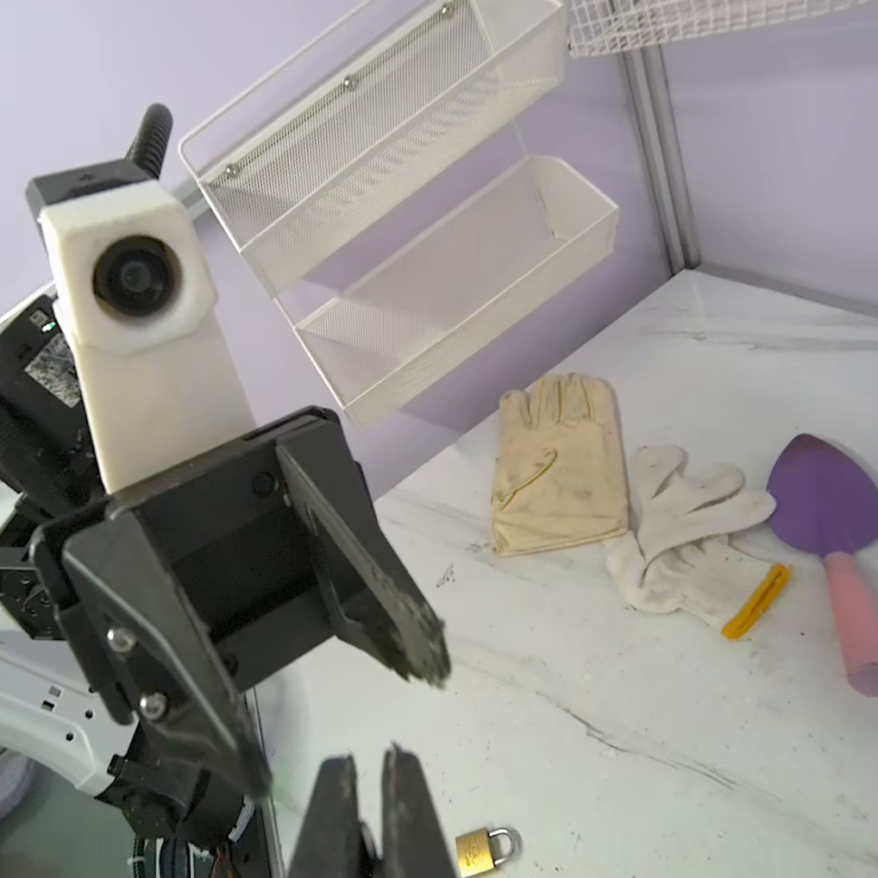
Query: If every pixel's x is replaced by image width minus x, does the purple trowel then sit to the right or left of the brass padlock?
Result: left
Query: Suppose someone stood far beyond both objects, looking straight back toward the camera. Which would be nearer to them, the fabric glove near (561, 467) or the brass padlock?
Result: the fabric glove
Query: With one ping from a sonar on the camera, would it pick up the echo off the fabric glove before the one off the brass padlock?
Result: no
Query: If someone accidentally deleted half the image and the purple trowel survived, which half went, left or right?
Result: left
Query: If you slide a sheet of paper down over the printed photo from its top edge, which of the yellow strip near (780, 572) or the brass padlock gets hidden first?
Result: the yellow strip
